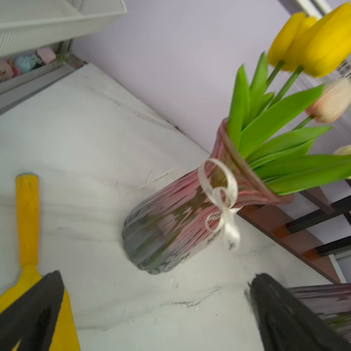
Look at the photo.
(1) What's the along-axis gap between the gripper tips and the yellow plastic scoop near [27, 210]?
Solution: 12.4 cm
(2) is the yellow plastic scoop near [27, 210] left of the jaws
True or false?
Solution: true
